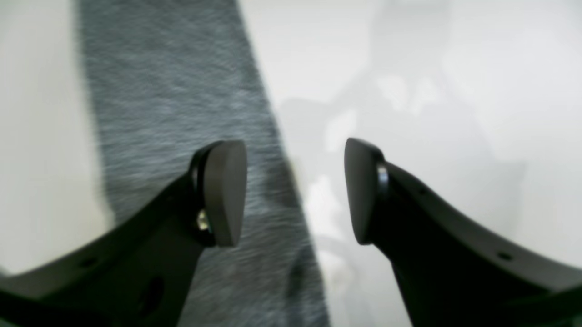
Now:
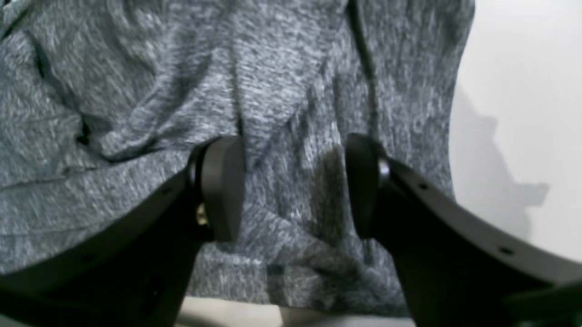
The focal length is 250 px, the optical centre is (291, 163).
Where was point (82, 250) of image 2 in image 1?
on the gripper
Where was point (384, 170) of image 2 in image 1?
on the gripper
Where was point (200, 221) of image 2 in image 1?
on the gripper
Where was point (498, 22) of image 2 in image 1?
out of view
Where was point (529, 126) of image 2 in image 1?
out of view
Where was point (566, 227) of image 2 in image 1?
out of view
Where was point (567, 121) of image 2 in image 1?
out of view
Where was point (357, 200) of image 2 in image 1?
on the gripper
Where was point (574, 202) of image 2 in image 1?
out of view
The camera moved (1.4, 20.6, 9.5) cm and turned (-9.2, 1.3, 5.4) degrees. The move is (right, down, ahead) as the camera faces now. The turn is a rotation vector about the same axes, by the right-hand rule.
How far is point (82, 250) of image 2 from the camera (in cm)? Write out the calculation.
Same point in image 1: it moves with the camera, so can't triangulate
Depth by eye ~ 5.4 cm
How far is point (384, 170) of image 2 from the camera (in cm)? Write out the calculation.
Same point in image 1: it moves with the camera, so can't triangulate
Depth by eye ~ 8.1 cm
